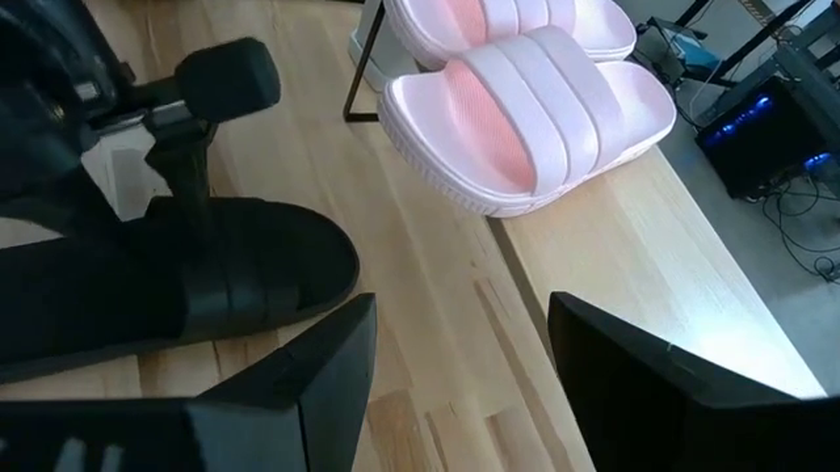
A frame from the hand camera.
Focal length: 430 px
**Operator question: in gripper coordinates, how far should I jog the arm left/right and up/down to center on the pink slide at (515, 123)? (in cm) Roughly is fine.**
Right by 3cm and up by 3cm.

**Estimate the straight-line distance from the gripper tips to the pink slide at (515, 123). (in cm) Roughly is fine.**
14cm.

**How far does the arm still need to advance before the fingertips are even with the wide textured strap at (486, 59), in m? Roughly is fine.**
0.17m.

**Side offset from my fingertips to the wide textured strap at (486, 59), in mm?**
Right by 22mm.

